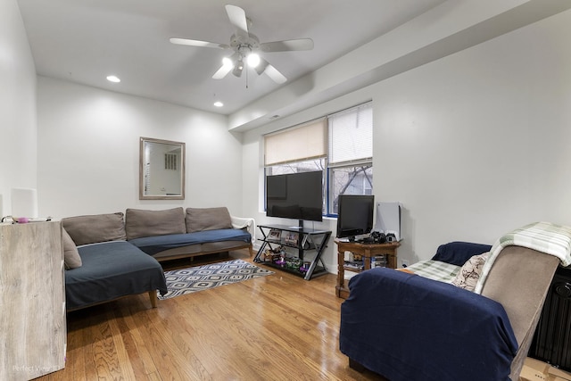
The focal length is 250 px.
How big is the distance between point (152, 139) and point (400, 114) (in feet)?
12.8

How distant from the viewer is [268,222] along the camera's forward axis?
189 inches

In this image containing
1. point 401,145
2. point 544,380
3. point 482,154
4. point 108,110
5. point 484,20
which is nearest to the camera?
point 544,380

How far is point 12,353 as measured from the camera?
150 cm

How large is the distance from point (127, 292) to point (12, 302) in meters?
0.88

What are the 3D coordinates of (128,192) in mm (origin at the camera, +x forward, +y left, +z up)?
(4195, 2580, -29)

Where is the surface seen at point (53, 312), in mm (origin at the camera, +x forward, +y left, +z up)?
(1659, 1509, -797)

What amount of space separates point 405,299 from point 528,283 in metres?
0.52

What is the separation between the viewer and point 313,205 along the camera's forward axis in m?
3.53

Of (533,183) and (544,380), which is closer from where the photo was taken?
(544,380)

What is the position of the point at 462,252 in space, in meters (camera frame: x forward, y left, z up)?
(2.27, -1.58, -0.56)

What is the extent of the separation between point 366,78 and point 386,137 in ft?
2.40

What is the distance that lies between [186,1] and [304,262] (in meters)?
3.29

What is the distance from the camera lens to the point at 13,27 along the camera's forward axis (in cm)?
210

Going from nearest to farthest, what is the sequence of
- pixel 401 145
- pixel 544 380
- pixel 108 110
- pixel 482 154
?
pixel 544 380
pixel 482 154
pixel 401 145
pixel 108 110

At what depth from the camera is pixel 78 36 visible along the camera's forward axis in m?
2.64

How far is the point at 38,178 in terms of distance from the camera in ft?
11.5

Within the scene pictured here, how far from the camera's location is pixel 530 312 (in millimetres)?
1088

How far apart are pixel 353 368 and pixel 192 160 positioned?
4.24 meters

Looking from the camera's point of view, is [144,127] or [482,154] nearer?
[482,154]

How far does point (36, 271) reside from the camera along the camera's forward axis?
1603 mm

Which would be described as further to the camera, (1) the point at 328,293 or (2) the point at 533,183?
(1) the point at 328,293

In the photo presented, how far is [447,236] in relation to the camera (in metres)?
2.53
